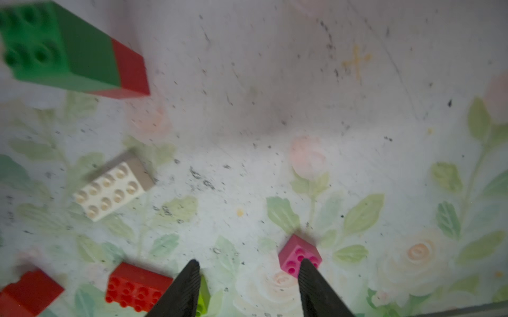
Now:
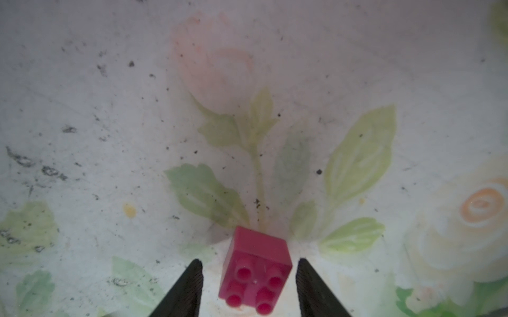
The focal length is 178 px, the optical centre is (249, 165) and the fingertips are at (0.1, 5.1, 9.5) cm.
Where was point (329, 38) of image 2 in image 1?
[361, 159]
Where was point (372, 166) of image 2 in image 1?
[368, 219]
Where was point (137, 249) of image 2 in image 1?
[235, 234]
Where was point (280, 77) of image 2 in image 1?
[335, 169]
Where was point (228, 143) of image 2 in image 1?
[302, 192]
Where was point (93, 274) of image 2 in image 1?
[203, 242]
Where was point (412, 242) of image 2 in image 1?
[381, 264]
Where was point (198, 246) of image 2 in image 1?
[268, 240]
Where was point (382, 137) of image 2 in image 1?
[376, 207]
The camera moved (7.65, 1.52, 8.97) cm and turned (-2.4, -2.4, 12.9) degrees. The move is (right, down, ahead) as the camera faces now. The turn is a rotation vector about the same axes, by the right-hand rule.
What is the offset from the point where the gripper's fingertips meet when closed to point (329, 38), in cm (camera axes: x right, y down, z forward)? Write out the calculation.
Same point in image 1: (361, 159)
Lens distortion: small, but non-square pixels can throw off triangulation
Depth ~ 8.0 cm
Right of the camera ~ 3.6 cm
Down from the camera ~ -5.3 cm
From the fingertips = (right, down, depth) - fingertips = (3.6, -5.3, 8.0) - (0.1, 5.1, 9.5) = (3.5, -10.4, -1.5) cm
Between the fingers? no
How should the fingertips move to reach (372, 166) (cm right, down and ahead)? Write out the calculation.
Same point in image 1: (368, 219)
Lens distortion: small, but non-square pixels can throw off triangulation
Depth ~ 9.5 cm
Right of the camera = (x - centre x) * depth / focal length = (372 - 249) * 9.5 / 178 = 6.6 cm
Down from the camera = (y - centre y) * depth / focal length = (166 - 165) * 9.5 / 178 = 0.1 cm
From the fingertips = (right, down, depth) - fingertips = (6.6, 0.1, 9.5) - (0.1, 5.1, 9.5) = (6.5, -5.0, 0.0) cm
Between the fingers? no
